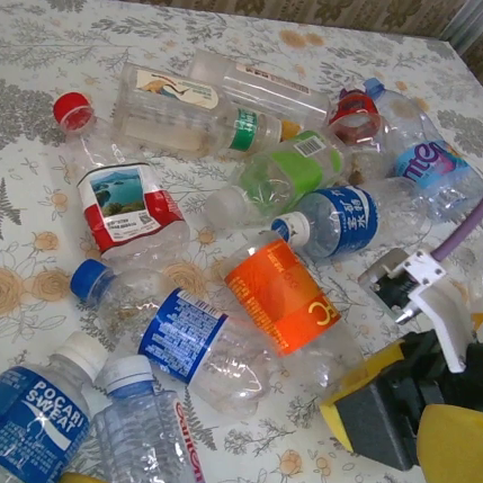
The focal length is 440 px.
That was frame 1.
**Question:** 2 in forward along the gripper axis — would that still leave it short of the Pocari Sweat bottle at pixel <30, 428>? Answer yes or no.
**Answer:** yes

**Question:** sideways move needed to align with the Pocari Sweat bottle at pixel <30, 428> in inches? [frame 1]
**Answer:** left: 3.3

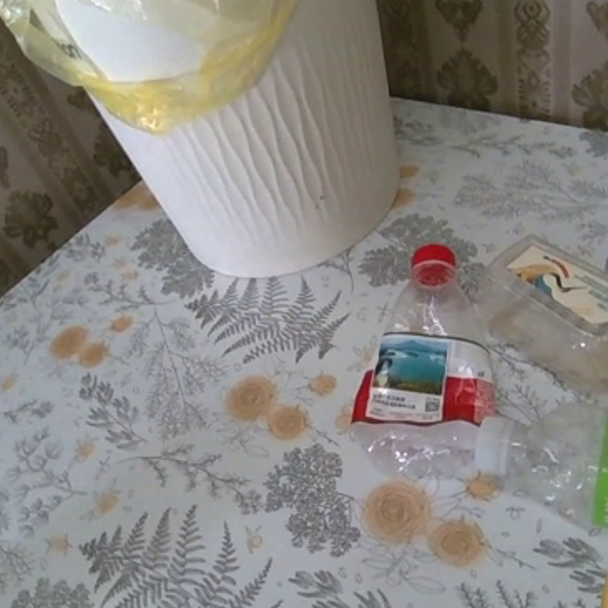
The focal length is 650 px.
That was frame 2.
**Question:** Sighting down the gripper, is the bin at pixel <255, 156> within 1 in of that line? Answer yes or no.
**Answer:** yes

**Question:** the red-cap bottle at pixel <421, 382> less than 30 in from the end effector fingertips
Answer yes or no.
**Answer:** yes

